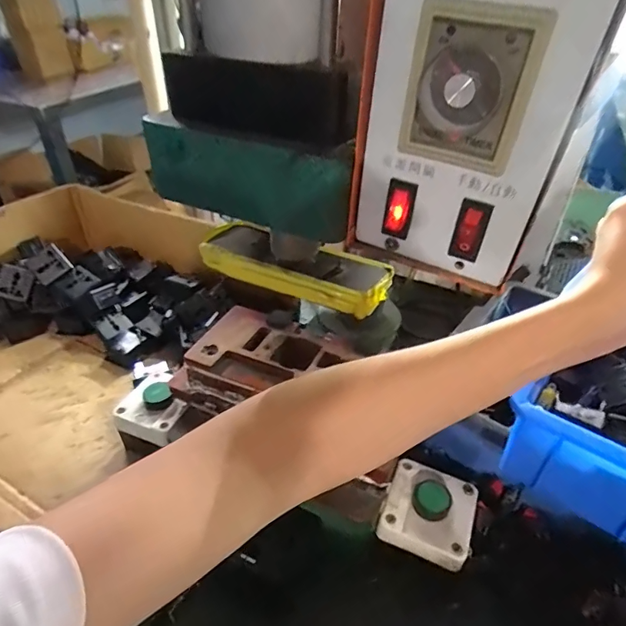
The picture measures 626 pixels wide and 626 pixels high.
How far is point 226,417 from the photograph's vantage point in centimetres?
24.8

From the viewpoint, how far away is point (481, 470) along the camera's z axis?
41.3cm

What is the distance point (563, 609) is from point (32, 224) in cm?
73.0

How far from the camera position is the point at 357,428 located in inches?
9.31

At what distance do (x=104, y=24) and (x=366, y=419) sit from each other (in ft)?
6.002

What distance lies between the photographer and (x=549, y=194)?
0.190 meters

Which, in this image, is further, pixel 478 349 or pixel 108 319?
pixel 108 319

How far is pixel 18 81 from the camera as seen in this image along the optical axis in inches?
53.92

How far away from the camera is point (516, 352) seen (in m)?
0.263

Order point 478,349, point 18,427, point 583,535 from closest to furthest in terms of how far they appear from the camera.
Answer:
point 478,349 < point 583,535 < point 18,427

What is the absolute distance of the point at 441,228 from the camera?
0.225m

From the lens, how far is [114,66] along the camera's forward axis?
1585mm

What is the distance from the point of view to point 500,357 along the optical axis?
26.1 centimetres

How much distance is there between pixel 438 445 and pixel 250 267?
24.4 centimetres

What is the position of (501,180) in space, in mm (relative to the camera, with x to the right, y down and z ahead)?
(82, -57, 197)

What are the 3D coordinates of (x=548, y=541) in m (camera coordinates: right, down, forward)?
(0.194, 0.188, 0.376)

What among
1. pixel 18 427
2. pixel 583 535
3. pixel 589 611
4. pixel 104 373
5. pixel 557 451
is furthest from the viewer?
pixel 104 373

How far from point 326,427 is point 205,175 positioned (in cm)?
15.4

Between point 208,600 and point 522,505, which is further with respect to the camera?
point 522,505

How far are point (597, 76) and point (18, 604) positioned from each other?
266mm

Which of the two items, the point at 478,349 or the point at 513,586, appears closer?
the point at 478,349

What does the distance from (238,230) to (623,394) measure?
0.312 meters

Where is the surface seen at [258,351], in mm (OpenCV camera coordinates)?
(-50, 35, 417)
